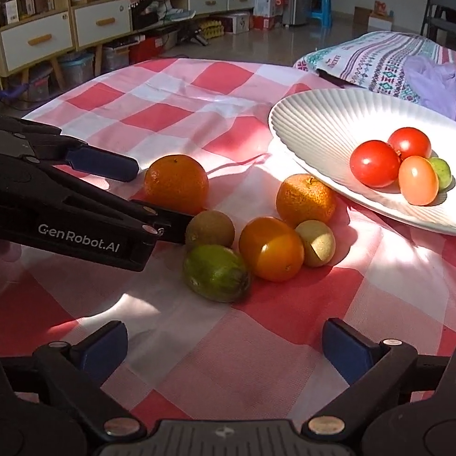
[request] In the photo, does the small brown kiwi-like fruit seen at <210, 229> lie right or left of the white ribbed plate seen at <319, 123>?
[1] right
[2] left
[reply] [2]
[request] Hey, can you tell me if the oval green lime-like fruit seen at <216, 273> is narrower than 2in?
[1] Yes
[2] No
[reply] [1]
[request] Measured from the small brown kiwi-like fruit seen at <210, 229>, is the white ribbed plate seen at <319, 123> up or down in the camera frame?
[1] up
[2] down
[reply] [1]
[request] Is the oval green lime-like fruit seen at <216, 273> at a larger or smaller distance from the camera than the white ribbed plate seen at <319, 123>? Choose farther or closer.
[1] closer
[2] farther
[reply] [1]
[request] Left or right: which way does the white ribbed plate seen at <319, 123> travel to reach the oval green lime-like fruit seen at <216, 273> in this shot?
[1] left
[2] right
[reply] [1]
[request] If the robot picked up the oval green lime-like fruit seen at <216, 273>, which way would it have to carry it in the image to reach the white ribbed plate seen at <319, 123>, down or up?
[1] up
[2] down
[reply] [1]
